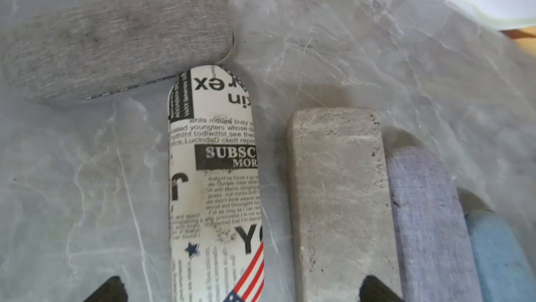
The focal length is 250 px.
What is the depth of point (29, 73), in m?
0.160
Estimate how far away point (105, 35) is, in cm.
16.6
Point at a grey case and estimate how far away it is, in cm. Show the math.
Pixel: (105, 48)
Opposite edges: (3, 71), (230, 21)
Size in pixels = sqrt((230 - 3)**2 + (71 - 21)**2) = 232 px
True size ~ 15.8 cm
Depth = focal length * true size / size in pixels = 250 * 15.8 / 232 = 17.0 cm
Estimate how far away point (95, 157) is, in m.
0.182
